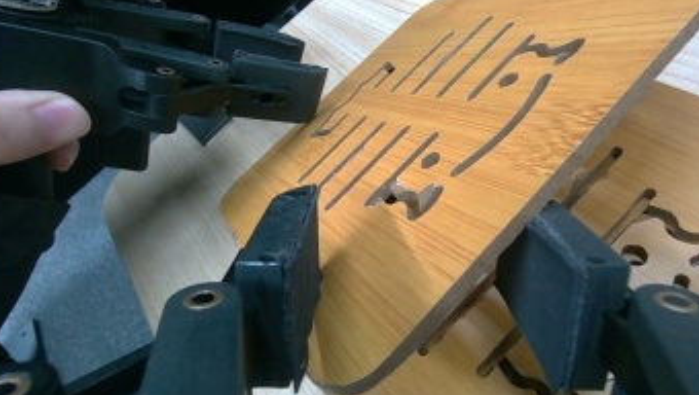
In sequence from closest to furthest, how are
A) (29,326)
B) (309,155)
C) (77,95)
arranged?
(77,95)
(309,155)
(29,326)

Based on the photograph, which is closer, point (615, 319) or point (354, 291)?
point (615, 319)

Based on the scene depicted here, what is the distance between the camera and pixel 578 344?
0.223ft

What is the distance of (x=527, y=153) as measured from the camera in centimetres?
8.6

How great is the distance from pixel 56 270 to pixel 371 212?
1.459 m

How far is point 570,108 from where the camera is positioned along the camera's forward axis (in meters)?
0.086

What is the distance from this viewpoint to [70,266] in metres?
1.283

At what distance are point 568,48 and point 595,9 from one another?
0.051ft

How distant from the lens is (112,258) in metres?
1.226

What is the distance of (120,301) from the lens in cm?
112.3

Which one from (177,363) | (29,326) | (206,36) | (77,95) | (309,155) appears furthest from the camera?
(29,326)

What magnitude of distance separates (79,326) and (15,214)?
3.876 feet

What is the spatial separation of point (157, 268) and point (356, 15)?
162mm

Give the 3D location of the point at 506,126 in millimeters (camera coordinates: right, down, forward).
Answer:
(37, -17, 102)

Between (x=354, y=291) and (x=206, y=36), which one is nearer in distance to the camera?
(x=354, y=291)

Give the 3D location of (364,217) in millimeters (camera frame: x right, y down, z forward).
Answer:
(5, 5, 126)

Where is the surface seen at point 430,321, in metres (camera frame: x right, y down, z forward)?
(0.017, 0.026, 0.094)

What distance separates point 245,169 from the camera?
211mm

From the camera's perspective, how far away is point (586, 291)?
65mm

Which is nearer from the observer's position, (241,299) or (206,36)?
(241,299)

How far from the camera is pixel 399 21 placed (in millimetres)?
221

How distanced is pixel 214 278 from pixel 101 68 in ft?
0.286
